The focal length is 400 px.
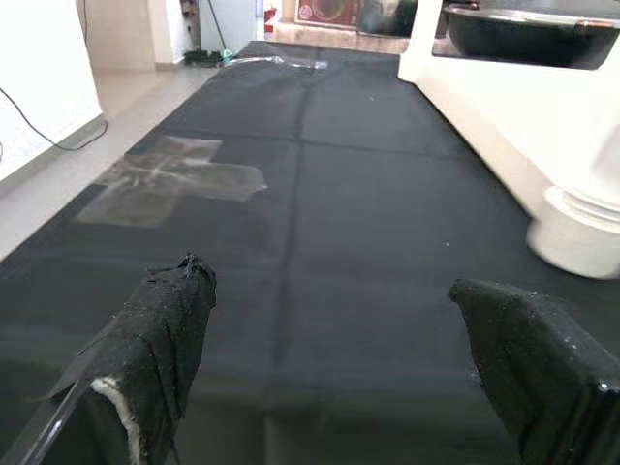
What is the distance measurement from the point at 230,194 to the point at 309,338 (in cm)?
16.0

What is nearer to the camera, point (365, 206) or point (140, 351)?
point (140, 351)

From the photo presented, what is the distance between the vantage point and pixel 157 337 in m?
0.068

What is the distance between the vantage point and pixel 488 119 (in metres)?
0.413

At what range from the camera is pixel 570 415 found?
0.205ft

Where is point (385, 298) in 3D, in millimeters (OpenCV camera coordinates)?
(45, 41, 242)

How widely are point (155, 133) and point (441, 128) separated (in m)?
0.345

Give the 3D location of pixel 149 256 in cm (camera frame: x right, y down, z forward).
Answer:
(-10.6, 1.6, 25.4)

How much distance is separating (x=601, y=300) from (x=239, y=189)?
0.275 metres

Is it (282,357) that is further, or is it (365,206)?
(365,206)

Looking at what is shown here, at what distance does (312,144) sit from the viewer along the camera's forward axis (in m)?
0.424

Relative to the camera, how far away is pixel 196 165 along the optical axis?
0.363 m

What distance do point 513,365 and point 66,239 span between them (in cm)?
27.5

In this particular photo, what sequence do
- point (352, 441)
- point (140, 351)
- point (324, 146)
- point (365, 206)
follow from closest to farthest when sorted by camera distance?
point (140, 351), point (352, 441), point (365, 206), point (324, 146)

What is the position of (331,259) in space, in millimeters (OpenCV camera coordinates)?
(13, 18, 269)

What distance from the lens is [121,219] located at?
28.3 cm

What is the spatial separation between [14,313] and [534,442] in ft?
0.794

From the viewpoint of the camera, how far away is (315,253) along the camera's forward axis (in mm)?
273

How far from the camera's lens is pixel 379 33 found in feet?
3.419

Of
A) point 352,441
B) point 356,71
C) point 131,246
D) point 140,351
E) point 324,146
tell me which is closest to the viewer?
point 140,351

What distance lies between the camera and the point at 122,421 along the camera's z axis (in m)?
0.061

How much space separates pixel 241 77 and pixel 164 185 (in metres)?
0.345

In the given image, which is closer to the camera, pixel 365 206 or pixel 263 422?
pixel 263 422
